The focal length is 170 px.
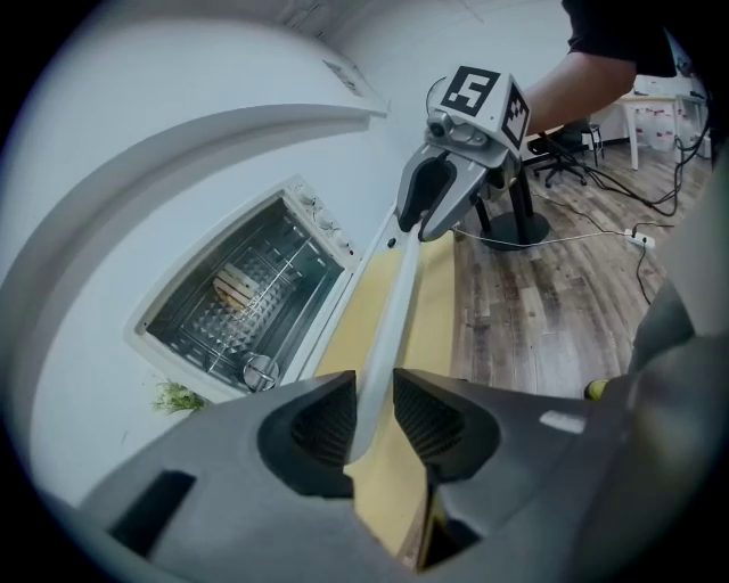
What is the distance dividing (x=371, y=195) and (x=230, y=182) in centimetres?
98.4

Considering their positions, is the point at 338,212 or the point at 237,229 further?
the point at 338,212

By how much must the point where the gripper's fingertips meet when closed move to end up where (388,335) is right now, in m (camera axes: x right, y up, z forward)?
(0.007, 0.018, 0.018)

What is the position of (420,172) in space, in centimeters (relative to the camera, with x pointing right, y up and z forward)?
(6.2, 14.0, 17.9)

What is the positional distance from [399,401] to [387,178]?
1847mm

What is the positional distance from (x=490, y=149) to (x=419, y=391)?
0.702ft

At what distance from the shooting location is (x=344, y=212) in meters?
0.982

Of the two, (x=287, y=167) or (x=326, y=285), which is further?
(x=287, y=167)

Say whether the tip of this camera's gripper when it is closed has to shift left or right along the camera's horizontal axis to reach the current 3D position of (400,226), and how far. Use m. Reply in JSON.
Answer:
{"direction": "right", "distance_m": 0.031}

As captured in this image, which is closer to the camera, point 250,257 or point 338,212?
point 250,257

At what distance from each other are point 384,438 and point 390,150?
2.435 meters

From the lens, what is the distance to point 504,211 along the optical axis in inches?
52.54

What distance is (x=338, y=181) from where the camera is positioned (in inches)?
39.05

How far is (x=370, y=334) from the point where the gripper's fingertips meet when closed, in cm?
17.0

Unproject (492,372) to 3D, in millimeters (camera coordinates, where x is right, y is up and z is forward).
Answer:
(568, -387, 646)

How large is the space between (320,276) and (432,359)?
360mm

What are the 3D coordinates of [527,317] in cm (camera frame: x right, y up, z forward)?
(81.6, -14.4, 69.3)

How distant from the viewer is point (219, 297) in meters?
0.365

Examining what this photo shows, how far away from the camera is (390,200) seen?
1.460 m

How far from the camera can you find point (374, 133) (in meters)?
1.540

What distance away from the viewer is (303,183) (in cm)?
33.1

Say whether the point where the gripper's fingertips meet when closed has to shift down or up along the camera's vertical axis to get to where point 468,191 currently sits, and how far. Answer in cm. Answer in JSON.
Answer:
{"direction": "up", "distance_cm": 14.8}

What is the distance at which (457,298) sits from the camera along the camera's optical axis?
22.2cm

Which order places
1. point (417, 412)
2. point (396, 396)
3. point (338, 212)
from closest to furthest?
point (417, 412) → point (396, 396) → point (338, 212)

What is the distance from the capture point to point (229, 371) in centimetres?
25.7

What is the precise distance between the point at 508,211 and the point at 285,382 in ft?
6.618

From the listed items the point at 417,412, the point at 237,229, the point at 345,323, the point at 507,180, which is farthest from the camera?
the point at 345,323
